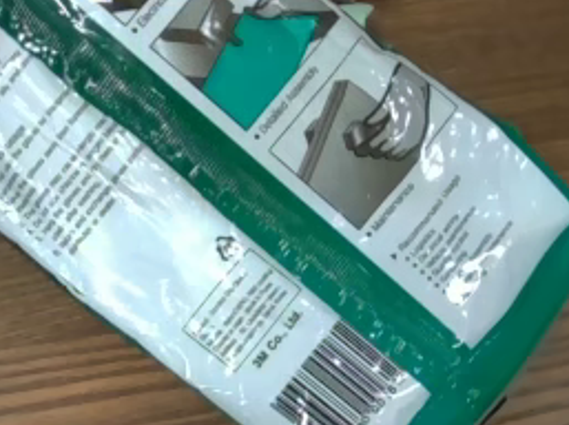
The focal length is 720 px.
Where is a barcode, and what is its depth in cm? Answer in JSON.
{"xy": [344, 384], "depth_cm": 23.2}
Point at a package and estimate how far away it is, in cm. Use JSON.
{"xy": [319, 233], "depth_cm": 22.5}
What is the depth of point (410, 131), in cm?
22.4
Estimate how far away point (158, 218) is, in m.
0.221
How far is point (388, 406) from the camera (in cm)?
23.5
